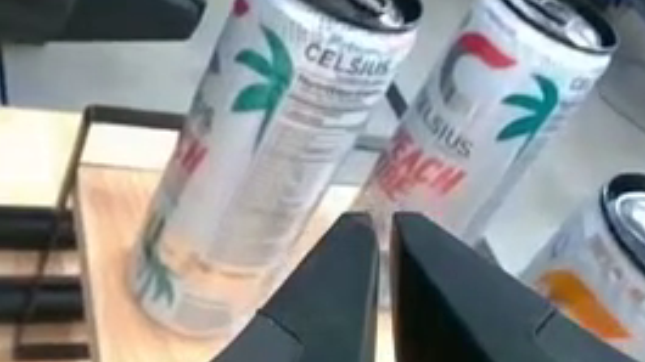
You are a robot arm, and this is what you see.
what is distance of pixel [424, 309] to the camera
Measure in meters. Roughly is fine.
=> 0.09 m
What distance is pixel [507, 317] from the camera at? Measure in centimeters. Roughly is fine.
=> 7 cm
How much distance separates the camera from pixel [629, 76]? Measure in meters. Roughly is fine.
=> 3.37 m
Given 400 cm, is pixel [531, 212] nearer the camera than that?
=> Yes
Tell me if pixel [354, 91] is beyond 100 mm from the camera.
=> Yes
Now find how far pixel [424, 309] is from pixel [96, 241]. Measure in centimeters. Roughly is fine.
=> 27 cm
